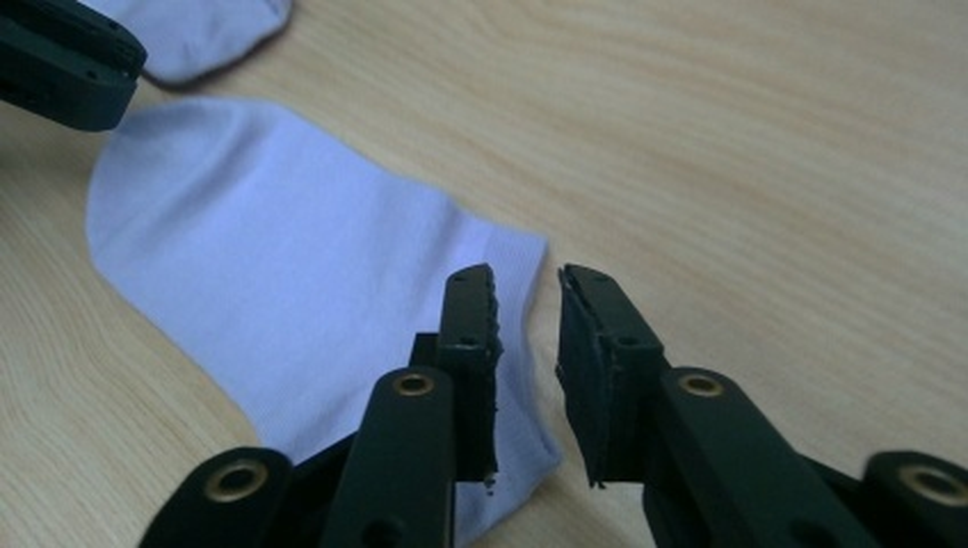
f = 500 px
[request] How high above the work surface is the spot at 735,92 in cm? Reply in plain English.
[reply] Its height is 0 cm.
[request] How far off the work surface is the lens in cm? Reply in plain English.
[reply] It's 13 cm up.
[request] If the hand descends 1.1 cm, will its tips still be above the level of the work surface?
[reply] Yep.
